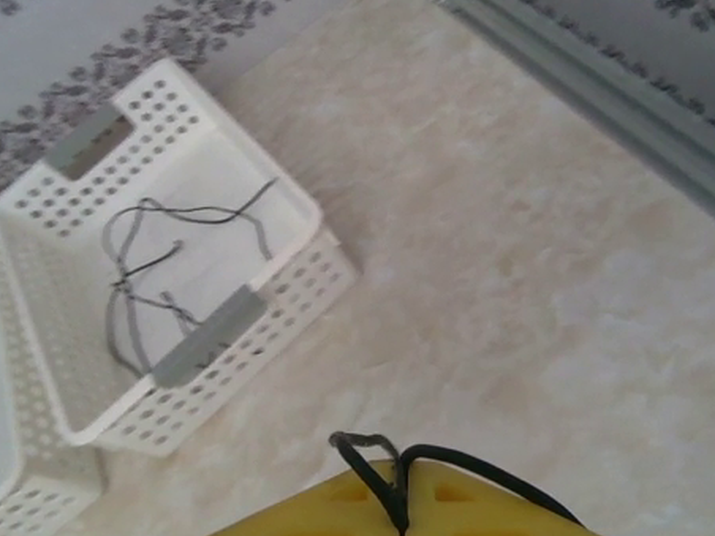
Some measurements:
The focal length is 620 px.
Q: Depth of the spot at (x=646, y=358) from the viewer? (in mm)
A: 339 mm
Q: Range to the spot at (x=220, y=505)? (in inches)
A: 16.3 in
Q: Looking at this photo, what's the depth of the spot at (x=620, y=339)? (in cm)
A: 35.1 cm
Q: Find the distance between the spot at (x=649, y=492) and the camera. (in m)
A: 0.307 m
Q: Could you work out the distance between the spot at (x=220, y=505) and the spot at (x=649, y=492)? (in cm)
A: 26.3 cm
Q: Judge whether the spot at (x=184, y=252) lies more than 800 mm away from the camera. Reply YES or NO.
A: NO
